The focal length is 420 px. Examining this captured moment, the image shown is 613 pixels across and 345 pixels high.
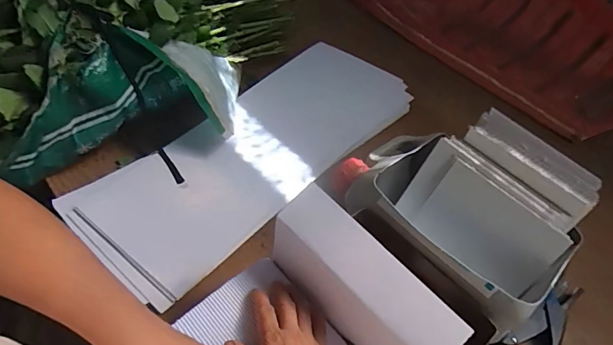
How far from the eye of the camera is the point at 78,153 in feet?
2.145

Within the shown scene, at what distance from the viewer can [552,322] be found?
0.537m

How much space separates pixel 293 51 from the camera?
0.893m

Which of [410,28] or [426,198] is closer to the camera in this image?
[426,198]

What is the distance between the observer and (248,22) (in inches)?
33.35

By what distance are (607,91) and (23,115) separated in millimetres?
1065

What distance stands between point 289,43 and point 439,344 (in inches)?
27.84

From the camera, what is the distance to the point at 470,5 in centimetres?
105.3

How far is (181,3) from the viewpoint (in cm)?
73.3

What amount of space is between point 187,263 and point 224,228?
0.237ft

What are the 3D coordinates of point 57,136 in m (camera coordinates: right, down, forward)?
(-0.367, -0.053, 0.616)

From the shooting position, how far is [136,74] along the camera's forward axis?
0.680 meters

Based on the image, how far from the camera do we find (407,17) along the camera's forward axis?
3.388 ft

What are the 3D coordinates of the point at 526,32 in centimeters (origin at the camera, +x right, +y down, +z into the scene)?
(53.0, -33.8, 100.8)

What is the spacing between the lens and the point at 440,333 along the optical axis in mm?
367

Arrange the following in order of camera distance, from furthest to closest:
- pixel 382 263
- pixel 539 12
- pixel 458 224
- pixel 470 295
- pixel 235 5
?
1. pixel 539 12
2. pixel 235 5
3. pixel 458 224
4. pixel 470 295
5. pixel 382 263

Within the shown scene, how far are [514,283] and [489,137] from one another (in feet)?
0.596

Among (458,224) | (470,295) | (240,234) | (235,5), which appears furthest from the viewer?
(235,5)

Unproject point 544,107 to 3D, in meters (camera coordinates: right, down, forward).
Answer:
(0.488, -0.133, 0.857)

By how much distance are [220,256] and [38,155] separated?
310 millimetres

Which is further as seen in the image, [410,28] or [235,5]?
[410,28]

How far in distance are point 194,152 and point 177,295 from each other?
0.251 meters

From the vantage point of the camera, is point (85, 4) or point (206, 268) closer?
point (206, 268)
